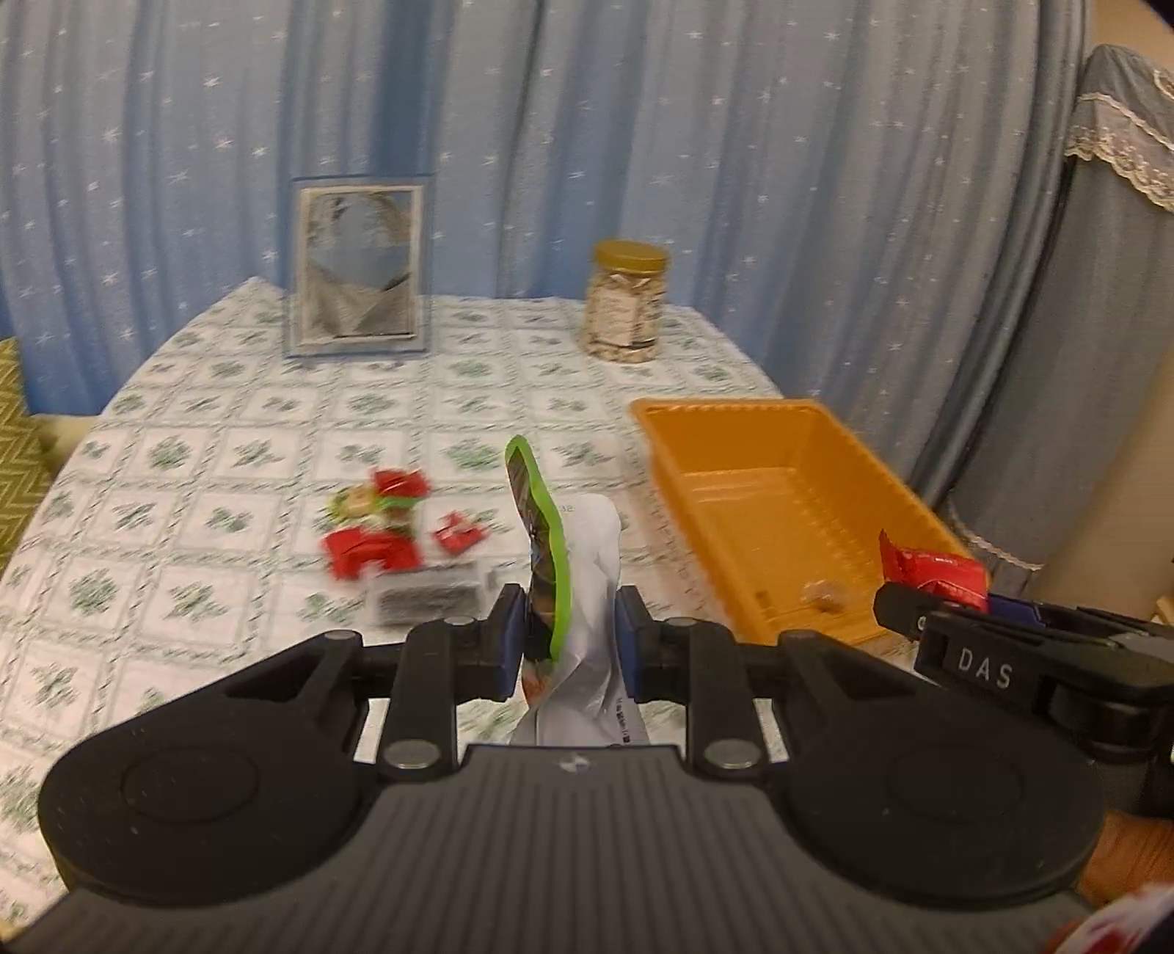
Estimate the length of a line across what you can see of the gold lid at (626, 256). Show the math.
Real size ≈ 9.0 cm
Edge pixels: (594, 252), (668, 262)
Size in pixels = √((668 - 594)² + (262 - 252)²) = 75 px
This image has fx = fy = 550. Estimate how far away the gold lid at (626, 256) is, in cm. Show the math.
Distance from the camera = focal length · real size / size in pixels = 550 · 9.0 / 75 = 66.0 cm
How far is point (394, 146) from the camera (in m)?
0.742
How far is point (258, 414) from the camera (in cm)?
48.6
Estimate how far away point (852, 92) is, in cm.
73.7
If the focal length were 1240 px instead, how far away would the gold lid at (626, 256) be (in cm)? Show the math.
Distance from the camera = focal length · real size / size in pixels = 1240 · 9.0 / 75 = 148.8 cm
